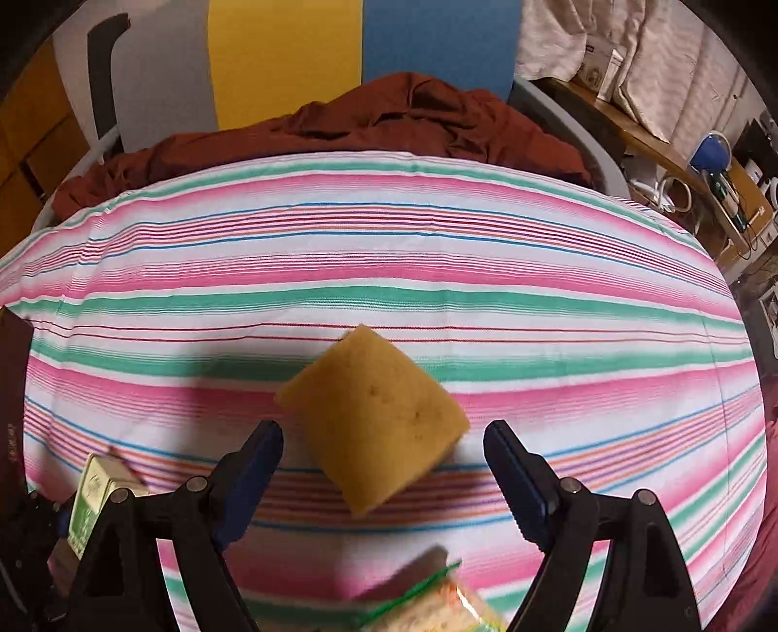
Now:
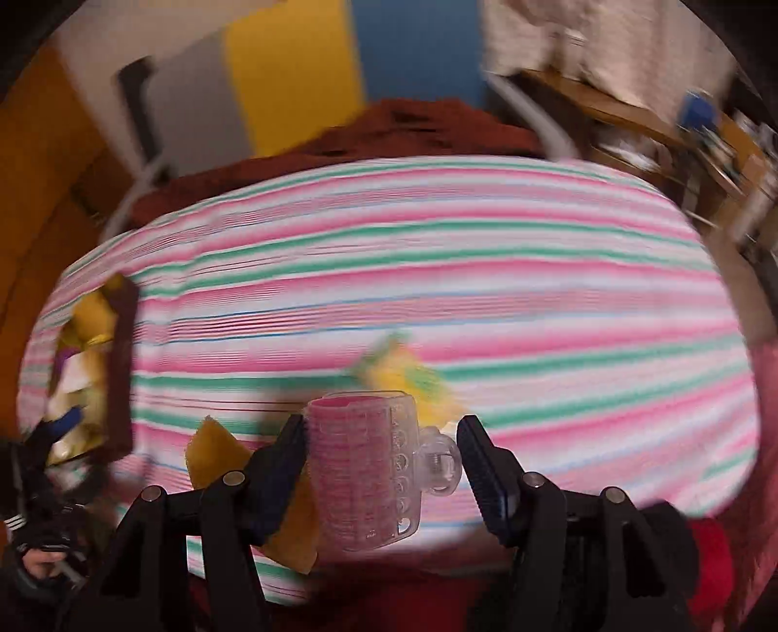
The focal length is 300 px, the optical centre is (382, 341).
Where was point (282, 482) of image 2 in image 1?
on the gripper
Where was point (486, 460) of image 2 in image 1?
on the gripper
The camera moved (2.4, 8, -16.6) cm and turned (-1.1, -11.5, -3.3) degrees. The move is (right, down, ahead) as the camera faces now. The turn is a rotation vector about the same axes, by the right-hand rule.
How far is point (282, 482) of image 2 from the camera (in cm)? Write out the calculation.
In image 1: it moves with the camera, so can't triangulate
Depth ≈ 8.1 cm
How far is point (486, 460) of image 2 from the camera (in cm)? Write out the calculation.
In image 1: it moves with the camera, so can't triangulate
Depth ≈ 8.4 cm
